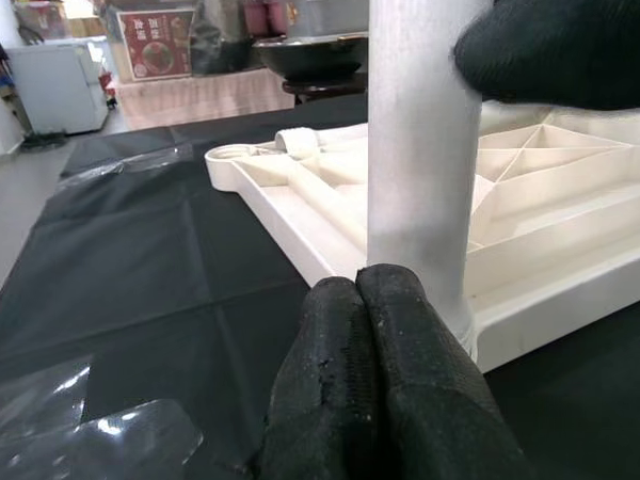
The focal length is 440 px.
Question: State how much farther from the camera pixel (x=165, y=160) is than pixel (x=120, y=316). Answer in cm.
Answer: 26.2

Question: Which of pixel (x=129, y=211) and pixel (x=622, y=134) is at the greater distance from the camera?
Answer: pixel (x=129, y=211)

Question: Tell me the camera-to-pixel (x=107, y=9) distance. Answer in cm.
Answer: 111.4

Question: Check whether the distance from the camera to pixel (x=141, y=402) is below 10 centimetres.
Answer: No.

